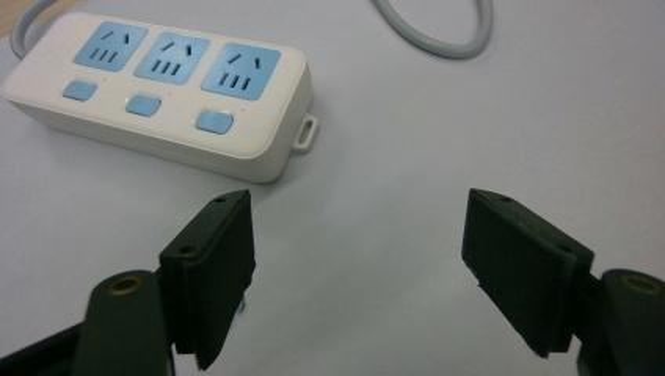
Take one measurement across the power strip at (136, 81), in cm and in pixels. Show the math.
True size ≈ 17.6 cm
Edge pixels: (28, 54), (317, 126)
Apparent size = √((317 − 28)² + (126 − 54)²) = 298 px
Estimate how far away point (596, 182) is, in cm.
16.7
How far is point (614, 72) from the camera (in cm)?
19.3
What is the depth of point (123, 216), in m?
0.182
